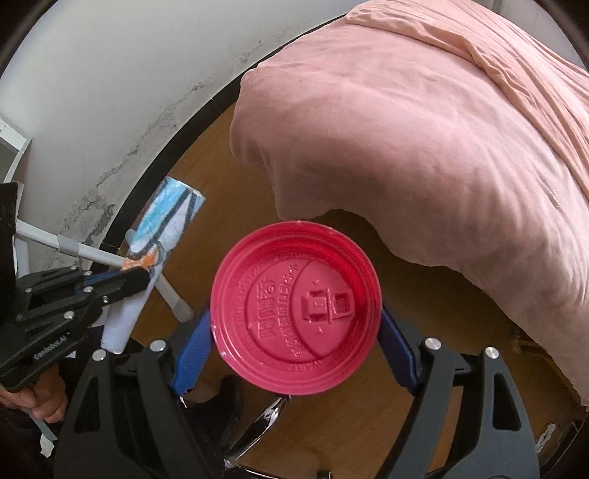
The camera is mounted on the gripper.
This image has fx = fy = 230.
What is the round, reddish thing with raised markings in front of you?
A plastic lid

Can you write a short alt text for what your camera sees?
A robot gripper holds a round red lid above a brown floor, beside a bed with pink covers.

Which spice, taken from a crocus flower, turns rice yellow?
Saffron

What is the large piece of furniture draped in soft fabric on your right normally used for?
It is normally used for sleeping or resting on.

Guess how far the point at [249, 77] is from the lens. Give it in centimetres. Digits only.
30.9

